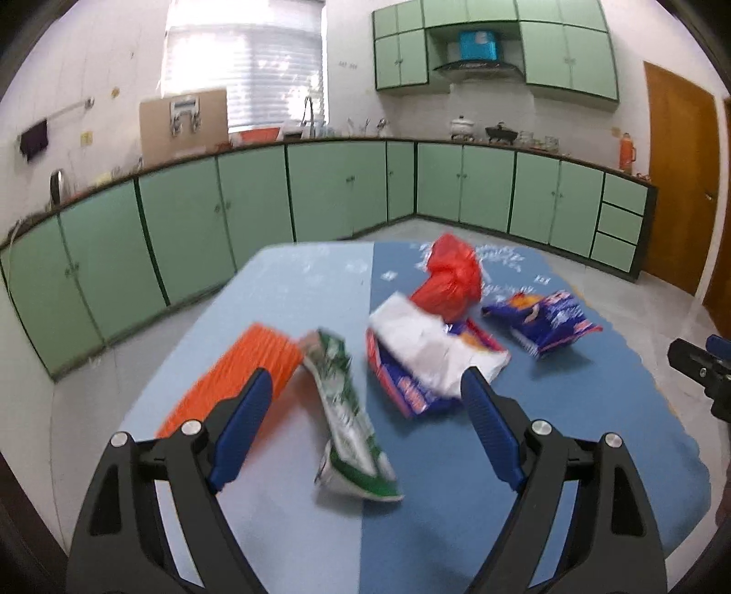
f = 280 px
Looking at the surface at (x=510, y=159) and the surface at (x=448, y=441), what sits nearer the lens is the surface at (x=448, y=441).
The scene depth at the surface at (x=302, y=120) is 193.3 cm.
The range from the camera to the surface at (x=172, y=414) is 15.1 cm.
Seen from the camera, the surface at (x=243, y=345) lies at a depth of 19.8 cm.
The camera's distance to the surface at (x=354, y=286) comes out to 37.6 cm.
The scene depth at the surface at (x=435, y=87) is 207.4 cm.
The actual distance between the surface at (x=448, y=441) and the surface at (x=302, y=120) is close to 244.4 cm.
